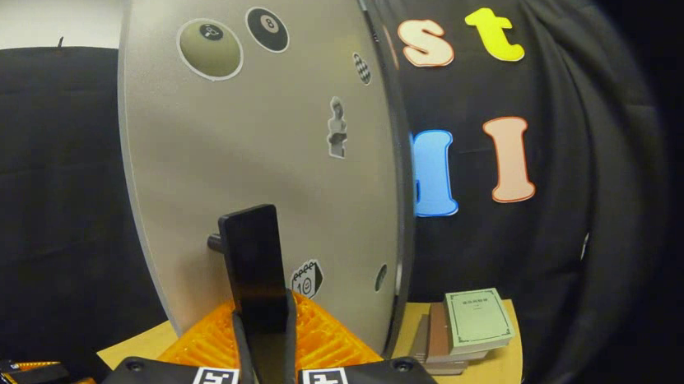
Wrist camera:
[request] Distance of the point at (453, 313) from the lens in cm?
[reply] 58.8cm.
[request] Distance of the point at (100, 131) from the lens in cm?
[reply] 69.4cm.
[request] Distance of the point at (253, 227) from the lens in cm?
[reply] 10.2cm.
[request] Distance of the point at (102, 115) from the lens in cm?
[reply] 69.9cm.
